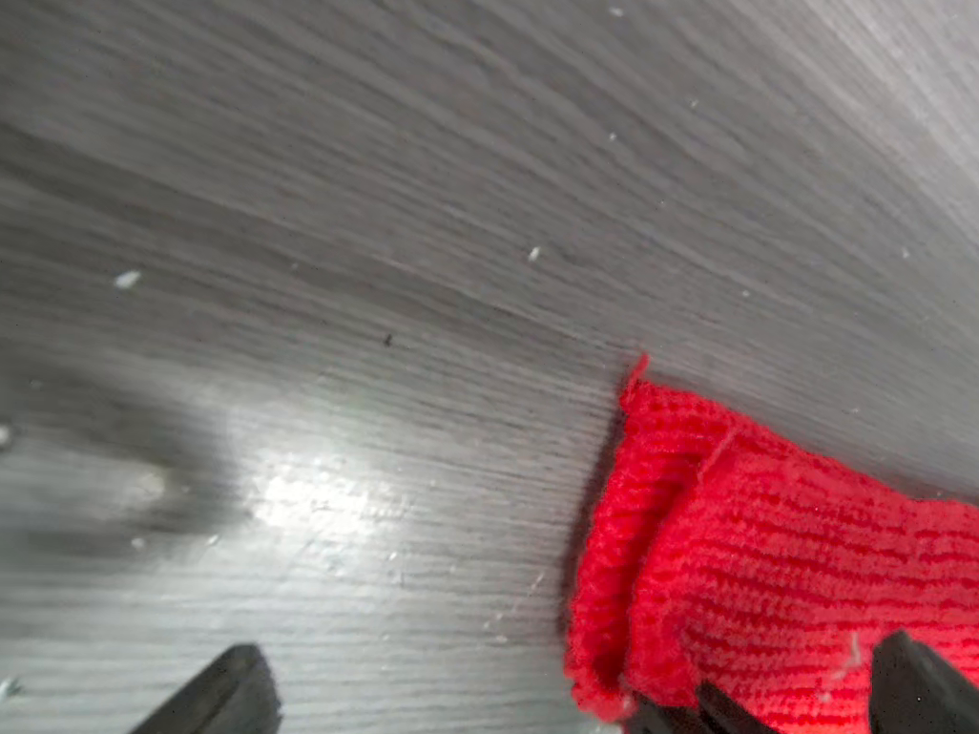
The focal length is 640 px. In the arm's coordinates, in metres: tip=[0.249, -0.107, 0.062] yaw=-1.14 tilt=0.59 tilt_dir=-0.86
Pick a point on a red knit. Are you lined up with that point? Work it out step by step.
Red knit: pixel (760, 562)
Where the gripper would land: (432, 516)
Error right in the image ≈ 0.084 m
Error up in the image ≈ -0.034 m
Image right, in the arm's axes = (cos(yaw), sin(yaw)) = (cos(-1.14), sin(-1.14)) = (0.418, -0.909)
Image up, in the arm's axes = (-sin(yaw), cos(yaw)) = (0.909, 0.418)
Move = error right × image right + error up × image up = 0.084 × (0.418, -0.909) + (-0.034) × (0.909, 0.418) = (0.004, -0.091) m
Target = tip + move = (0.249, -0.107) + (0.004, -0.091) = (0.253, -0.198) m
Distance to move = √(0.004² + (-0.091)²) = 0.091 m
Lined up (within 0.02 m)? 0.091 ≥ 0.02, so no
